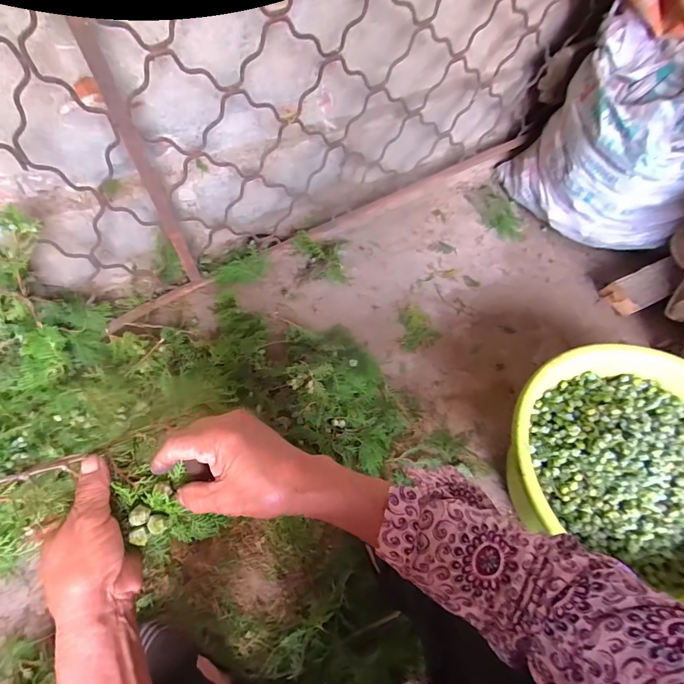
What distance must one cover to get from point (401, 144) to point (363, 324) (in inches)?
22.16

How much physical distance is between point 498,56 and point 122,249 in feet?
3.354

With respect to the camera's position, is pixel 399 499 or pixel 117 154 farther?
pixel 117 154

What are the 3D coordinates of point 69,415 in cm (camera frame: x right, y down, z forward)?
(-55.1, 15.1, 72.6)

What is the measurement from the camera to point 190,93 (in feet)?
2.547

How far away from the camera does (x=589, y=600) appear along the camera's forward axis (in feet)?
0.780

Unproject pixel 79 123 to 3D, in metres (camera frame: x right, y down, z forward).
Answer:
(-0.479, -0.389, 0.717)

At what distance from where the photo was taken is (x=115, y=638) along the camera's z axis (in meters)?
0.225

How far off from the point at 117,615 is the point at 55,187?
826 millimetres

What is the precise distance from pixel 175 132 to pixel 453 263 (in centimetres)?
71.7

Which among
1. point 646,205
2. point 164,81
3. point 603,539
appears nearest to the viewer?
point 603,539

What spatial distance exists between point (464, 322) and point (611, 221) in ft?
1.347

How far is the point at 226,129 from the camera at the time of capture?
867mm

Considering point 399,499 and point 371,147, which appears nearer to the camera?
point 399,499

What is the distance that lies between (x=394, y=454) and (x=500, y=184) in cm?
87.9

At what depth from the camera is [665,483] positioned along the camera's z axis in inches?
25.50

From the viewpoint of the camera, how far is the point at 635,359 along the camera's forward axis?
2.549 ft

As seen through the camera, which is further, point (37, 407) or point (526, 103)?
point (526, 103)

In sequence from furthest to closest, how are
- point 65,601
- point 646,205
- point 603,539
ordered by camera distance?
point 646,205
point 603,539
point 65,601

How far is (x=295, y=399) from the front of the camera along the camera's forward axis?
30.95 inches

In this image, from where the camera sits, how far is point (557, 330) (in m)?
1.008

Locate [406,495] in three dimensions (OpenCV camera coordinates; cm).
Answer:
(4.7, 11.6, 28.0)

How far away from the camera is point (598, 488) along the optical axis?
644mm
